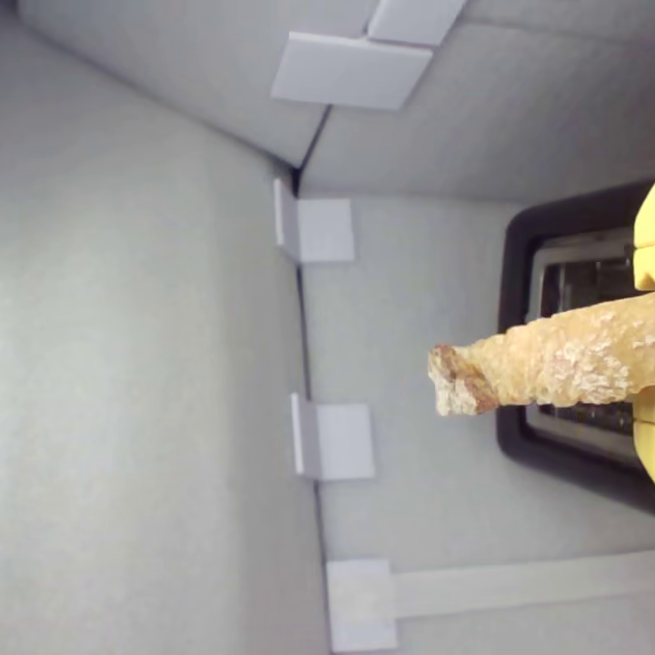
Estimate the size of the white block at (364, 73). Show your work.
Physical span ≈ 12.8 cm
Edge pixels: (279, 65), (417, 79)
Apparent span = √((417 − 279)² + (79 − 65)²) = 139 px
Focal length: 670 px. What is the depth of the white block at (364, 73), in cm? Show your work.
Depth = focal length × physical span ÷ apparent span = 670 × 12.8 ÷ 139 = 61.7 cm
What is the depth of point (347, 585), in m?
0.65
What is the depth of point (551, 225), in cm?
61.6
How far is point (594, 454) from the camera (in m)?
0.57
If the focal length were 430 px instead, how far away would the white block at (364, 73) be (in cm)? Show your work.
Depth = focal length × physical span ÷ apparent span = 430 × 12.8 ÷ 139 = 39.6 cm
